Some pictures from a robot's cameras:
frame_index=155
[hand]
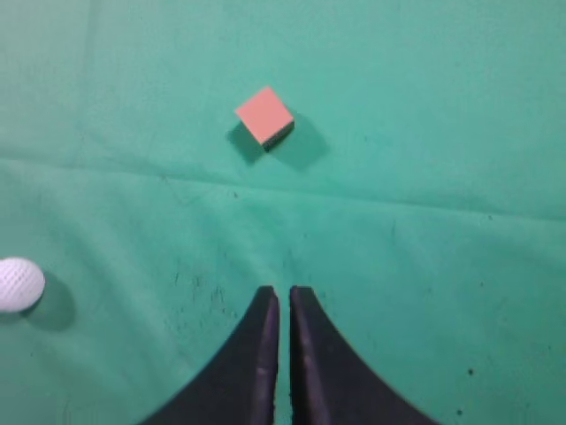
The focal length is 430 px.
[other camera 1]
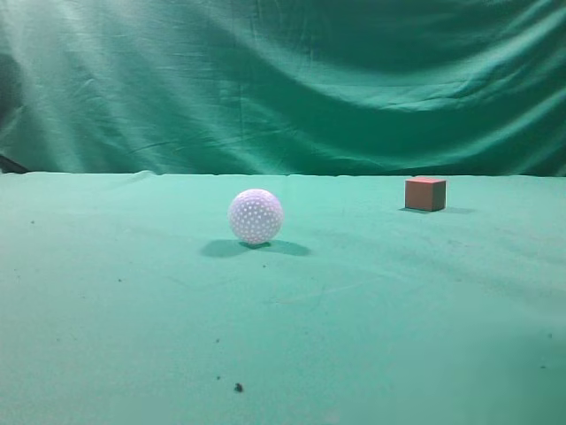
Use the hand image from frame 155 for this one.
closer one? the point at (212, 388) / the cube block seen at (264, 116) point at (212, 388)
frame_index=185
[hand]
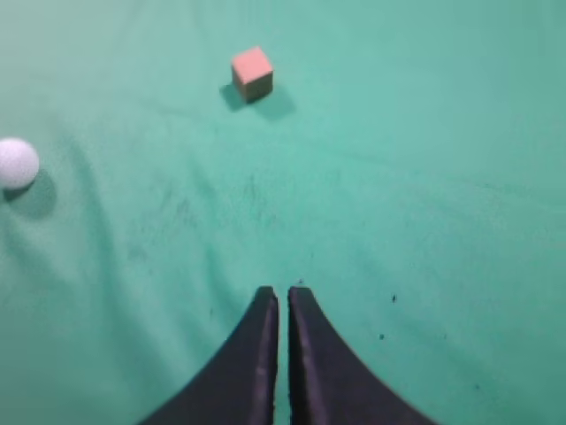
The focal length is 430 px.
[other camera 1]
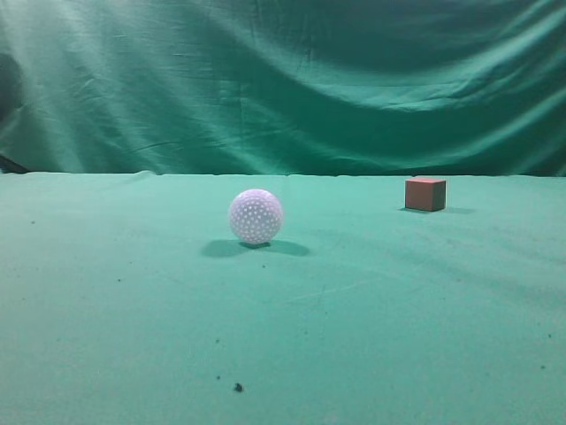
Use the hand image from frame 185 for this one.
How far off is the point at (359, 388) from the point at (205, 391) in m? 0.025
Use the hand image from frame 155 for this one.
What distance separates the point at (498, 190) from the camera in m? 0.320
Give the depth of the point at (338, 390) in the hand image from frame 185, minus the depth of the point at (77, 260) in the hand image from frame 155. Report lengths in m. -0.264
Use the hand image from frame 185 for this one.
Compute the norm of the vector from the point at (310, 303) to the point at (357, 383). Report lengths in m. 0.033
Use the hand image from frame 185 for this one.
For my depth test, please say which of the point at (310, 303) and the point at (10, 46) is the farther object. point at (10, 46)
